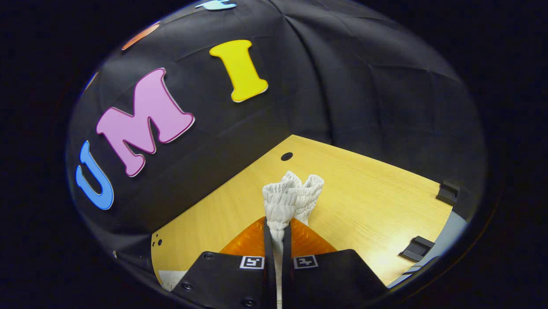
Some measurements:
### Need depth of the spot at column 179, row 100 from the camera.
384 mm.

### Need depth of the spot at column 345, row 95 from the camera.
567 mm.

### Need depth of the spot at column 227, row 206 from the camera.
481 mm.

### Need depth of the spot at column 361, row 84 from the camera.
473 mm.

### Need depth of the spot at column 376, row 239 from the camera.
173 mm.

### Need depth of the spot at column 284, row 119 from the camera.
666 mm.

### How far is the spot at column 237, row 190 from where the picture was taken?
538 mm.

